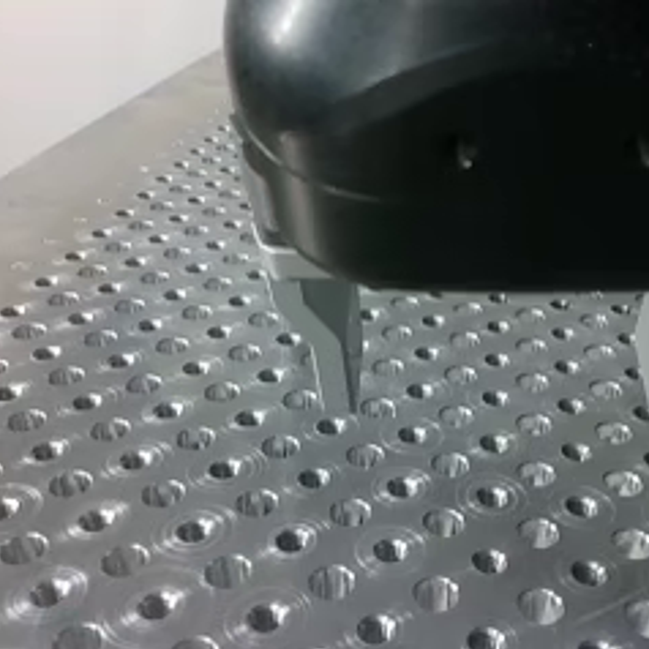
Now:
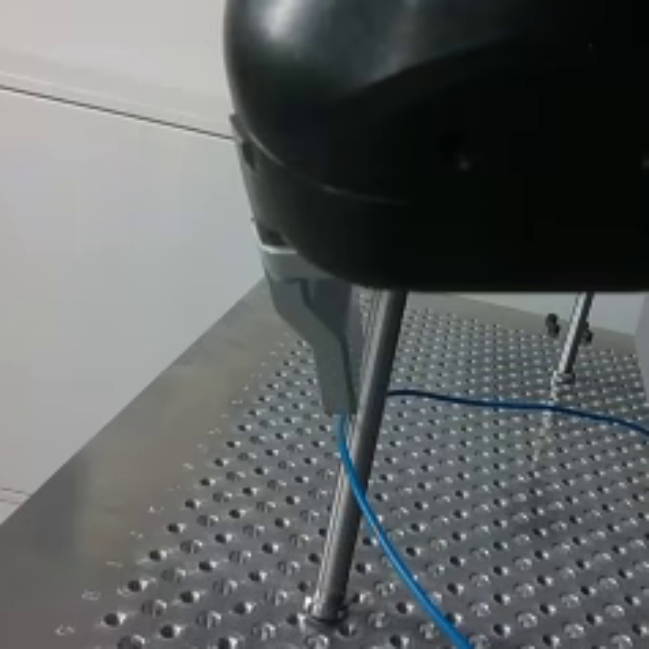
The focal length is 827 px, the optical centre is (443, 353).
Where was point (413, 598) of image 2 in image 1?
hidden
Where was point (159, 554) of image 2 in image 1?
[104, 234]
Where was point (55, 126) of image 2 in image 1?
out of view
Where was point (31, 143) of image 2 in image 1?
out of view
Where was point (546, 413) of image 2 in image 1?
hidden
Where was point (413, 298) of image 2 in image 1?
hidden
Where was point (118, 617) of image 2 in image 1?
[51, 280]
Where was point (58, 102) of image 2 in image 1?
out of view
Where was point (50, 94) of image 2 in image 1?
out of view
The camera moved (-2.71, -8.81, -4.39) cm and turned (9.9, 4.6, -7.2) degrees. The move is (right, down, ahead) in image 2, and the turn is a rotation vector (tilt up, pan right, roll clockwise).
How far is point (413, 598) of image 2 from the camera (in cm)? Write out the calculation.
In image 1: hidden, so can't triangulate
Depth ≈ 33.9 cm
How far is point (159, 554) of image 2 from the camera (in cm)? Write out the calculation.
In image 1: (104, 234)
Lens distortion: small
Without the rotation = (104, 234) rotated by (-9.9, -4.6, 7.2) degrees = (39, 329)
Shift in y = 329 - 554 = -225 px
Pixels from centre = 329 - 353 = -24 px
Depth = (focal length * move down - pixels from centre * move ahead) / shift = (827 * (-8.81) - (-24) * (-4.39)) / (-225) = (-7285.87 - 105.36) / (-225) = -7391.23 / (-225) = 32.8 cm
